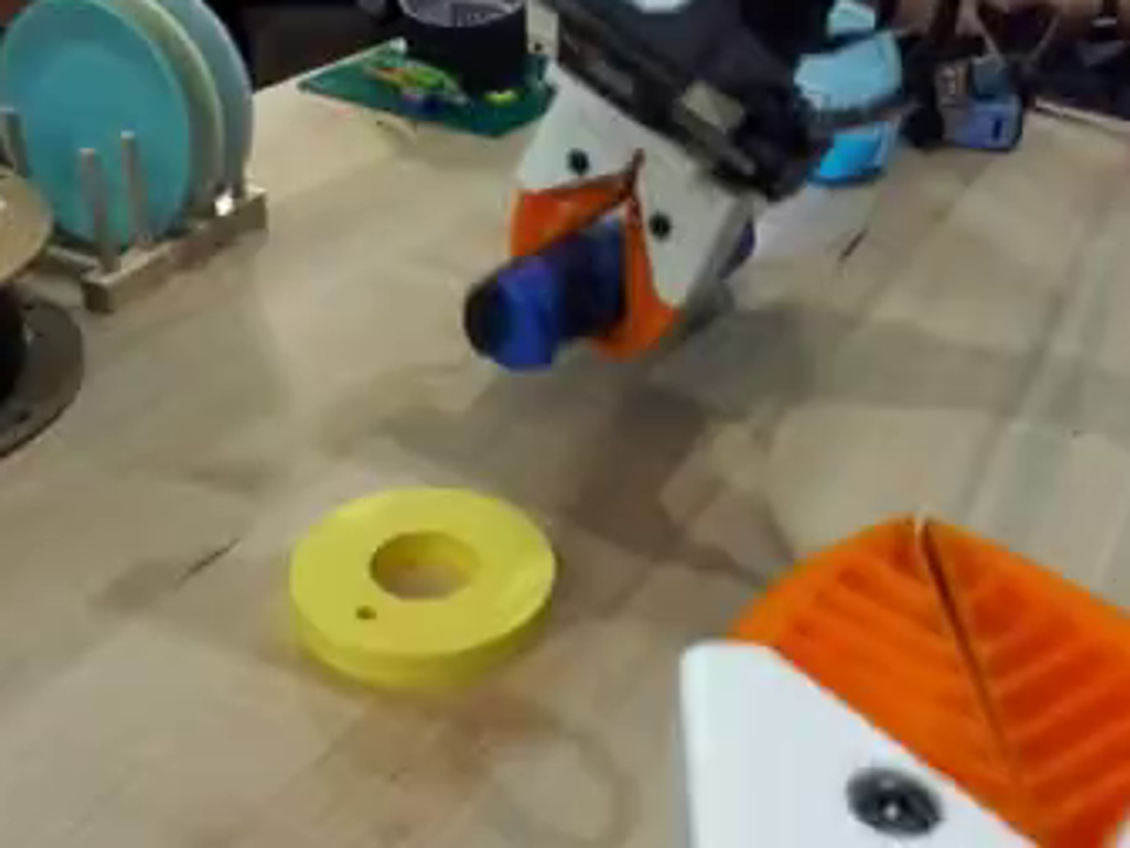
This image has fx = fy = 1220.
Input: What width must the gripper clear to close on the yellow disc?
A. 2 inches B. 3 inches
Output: B
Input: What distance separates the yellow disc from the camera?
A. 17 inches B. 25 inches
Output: A
